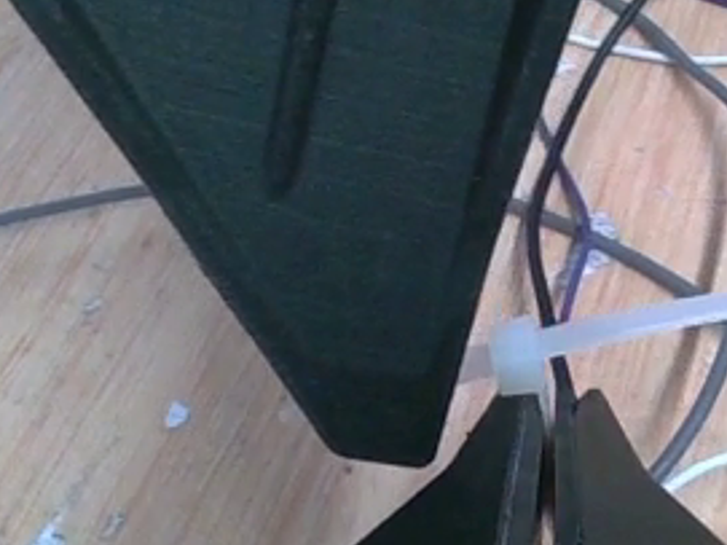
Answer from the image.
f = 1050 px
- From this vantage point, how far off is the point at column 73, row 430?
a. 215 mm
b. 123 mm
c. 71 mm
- a. 215 mm
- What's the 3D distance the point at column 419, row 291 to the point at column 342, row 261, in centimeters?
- 0.9 cm
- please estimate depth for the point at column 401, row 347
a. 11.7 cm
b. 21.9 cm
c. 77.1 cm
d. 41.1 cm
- a. 11.7 cm
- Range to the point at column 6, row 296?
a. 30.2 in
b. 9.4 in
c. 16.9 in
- b. 9.4 in
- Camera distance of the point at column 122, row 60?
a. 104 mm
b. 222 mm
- a. 104 mm
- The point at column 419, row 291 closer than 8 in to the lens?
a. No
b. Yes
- b. Yes
